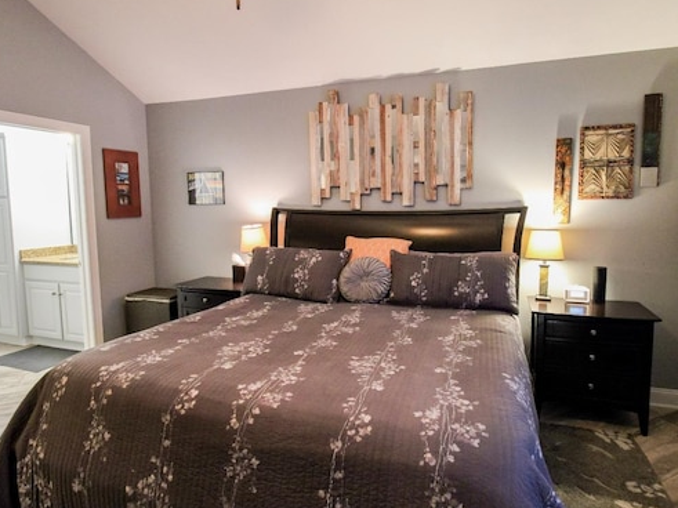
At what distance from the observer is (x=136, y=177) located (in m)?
4.07

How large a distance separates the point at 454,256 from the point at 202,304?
2.03 meters

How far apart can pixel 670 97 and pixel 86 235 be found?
4390 millimetres

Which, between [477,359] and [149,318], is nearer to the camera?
[477,359]

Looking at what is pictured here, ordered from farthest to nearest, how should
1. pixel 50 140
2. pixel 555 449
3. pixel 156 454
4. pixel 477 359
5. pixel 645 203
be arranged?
pixel 50 140, pixel 645 203, pixel 555 449, pixel 477 359, pixel 156 454

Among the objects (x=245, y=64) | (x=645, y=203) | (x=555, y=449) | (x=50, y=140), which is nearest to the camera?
(x=555, y=449)

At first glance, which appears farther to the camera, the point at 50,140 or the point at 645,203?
the point at 50,140

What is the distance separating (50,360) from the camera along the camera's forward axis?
3987 millimetres

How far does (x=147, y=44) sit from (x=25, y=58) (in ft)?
2.69

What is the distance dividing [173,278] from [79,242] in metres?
0.89

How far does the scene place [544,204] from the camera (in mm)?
3021

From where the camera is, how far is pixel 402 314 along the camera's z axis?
247cm

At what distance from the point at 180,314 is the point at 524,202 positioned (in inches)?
113

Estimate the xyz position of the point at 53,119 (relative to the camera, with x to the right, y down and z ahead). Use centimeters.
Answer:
(-215, -102, 330)

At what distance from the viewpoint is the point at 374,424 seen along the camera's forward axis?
1230 mm

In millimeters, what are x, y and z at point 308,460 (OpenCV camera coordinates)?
(-85, 579, 1218)

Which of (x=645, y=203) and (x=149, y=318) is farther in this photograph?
(x=149, y=318)

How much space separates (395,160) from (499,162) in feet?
2.48

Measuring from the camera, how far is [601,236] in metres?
2.91

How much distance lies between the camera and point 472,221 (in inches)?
121

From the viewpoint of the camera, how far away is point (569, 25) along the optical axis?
266cm

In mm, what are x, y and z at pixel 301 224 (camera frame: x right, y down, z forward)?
(-304, -244, 3558)

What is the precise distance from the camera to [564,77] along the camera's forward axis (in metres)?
2.89
